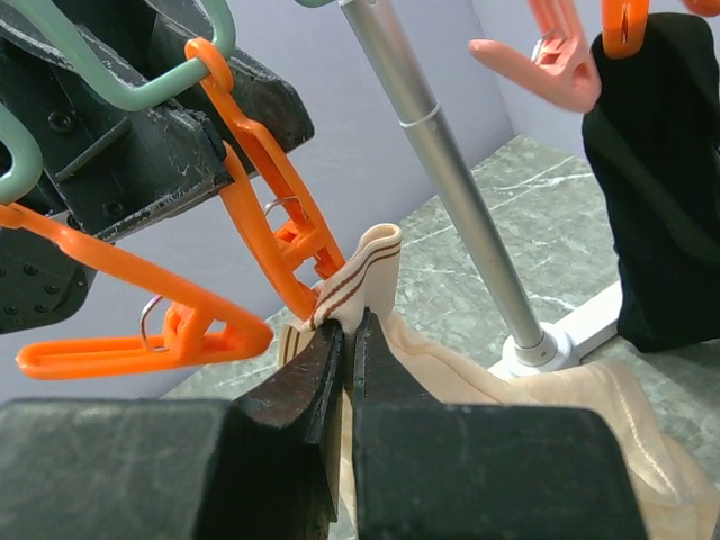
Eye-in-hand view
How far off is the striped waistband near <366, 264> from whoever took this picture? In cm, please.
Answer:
13.6 cm
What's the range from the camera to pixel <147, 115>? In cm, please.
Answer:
10.3 cm
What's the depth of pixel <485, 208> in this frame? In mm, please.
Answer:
278 mm
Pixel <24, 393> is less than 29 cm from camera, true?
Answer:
No
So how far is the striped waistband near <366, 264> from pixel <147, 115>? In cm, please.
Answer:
7.0 cm
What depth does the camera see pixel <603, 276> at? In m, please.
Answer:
0.411 m
